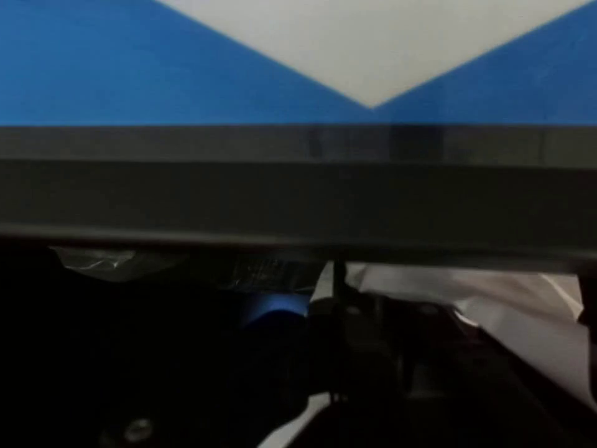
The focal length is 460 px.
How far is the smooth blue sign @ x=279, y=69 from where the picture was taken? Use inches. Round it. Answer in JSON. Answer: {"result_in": 4}
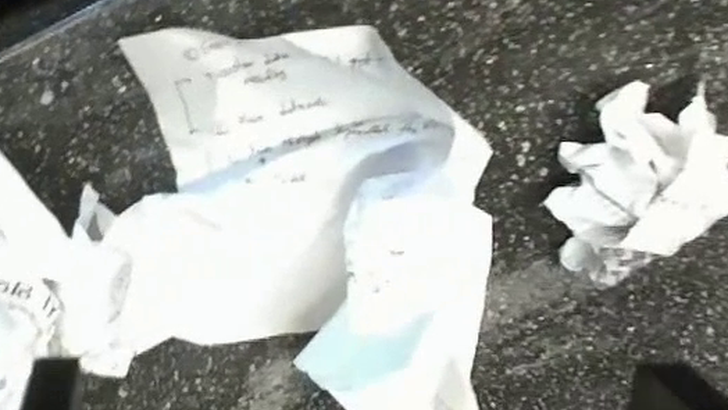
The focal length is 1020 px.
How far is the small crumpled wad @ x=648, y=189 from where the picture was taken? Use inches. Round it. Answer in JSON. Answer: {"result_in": 18}
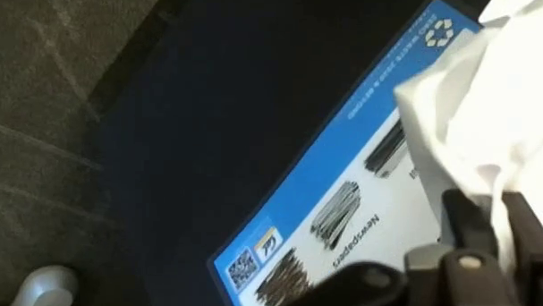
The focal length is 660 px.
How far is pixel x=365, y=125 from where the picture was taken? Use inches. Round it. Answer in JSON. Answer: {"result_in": 19}
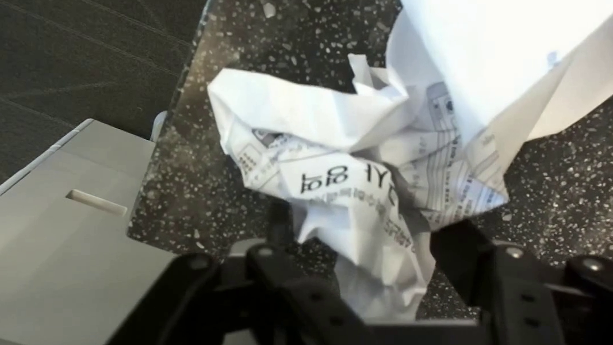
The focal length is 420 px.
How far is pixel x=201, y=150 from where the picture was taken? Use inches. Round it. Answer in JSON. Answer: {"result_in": 7}
